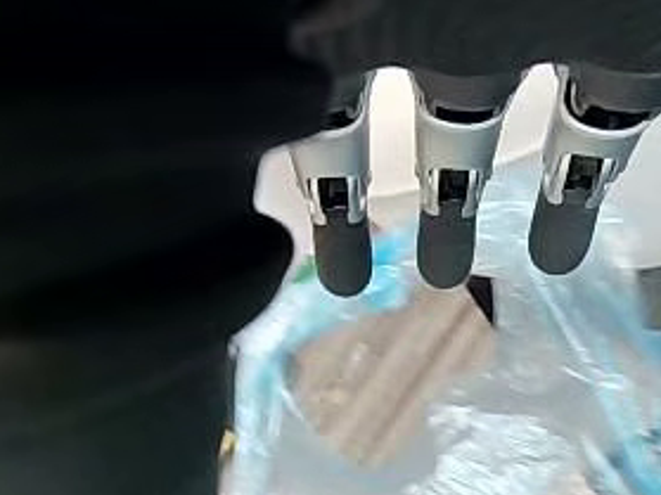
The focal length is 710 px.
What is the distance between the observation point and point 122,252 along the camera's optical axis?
5.7cm

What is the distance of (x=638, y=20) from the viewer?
0.07m

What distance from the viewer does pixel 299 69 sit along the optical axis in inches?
2.43

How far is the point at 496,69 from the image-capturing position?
0.262ft

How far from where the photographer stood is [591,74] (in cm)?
10.1

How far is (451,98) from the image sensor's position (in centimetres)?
12.5

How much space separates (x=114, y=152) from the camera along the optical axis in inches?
2.08

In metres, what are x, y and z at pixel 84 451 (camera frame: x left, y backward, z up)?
(0.019, -0.059, -0.016)

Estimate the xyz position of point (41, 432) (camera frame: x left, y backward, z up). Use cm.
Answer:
(2.2, -5.6, -1.4)

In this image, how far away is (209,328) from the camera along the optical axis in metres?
0.06

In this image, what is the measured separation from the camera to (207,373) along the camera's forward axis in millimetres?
64

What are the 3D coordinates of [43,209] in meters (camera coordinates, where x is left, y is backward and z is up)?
(0.019, -0.052, 0.002)
